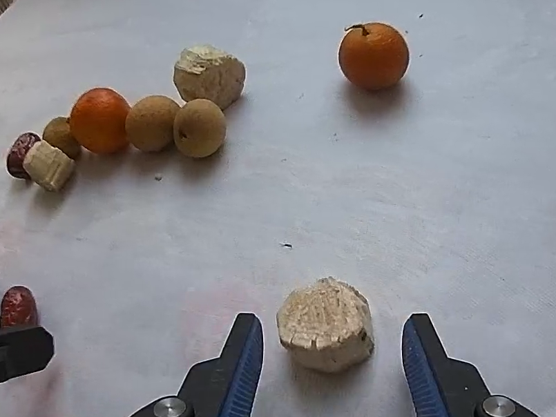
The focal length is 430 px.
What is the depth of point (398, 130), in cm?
18.1
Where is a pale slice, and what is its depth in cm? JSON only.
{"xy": [323, 322], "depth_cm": 12.3}
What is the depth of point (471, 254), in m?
0.148
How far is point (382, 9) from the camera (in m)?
0.230
